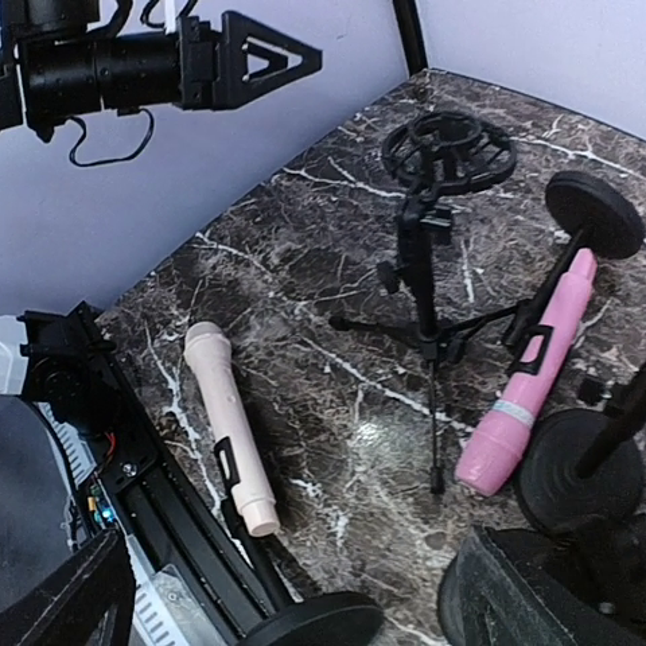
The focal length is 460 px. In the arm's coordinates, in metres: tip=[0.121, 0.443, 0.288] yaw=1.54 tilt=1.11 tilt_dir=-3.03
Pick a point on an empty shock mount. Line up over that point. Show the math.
Empty shock mount: at (448, 155)
Where the gripper would land: (401, 598)
Error right in the picture ≈ 0.083 m
Error up in the picture ≈ 0.243 m
Picture right, in the arm's axes = (cos(yaw), sin(yaw)) = (cos(1.54), sin(1.54)) = (0.031, 1.000)
Picture up, in the arm's axes = (-sin(yaw), cos(yaw)) = (-1.000, 0.031)
Move = error right · picture right + error up · picture up = 0.083 · (0.031, 1.000) + 0.243 · (-1.000, 0.031) = (-0.240, 0.091) m
New position = tip + move = (0.121, 0.443) + (-0.240, 0.091) = (-0.119, 0.534) m
Distance to move = √((-0.240)² + 0.091²) = 0.257 m
Lined up to begin with (within 0.02 m)? 0.257 ≥ 0.02, so no
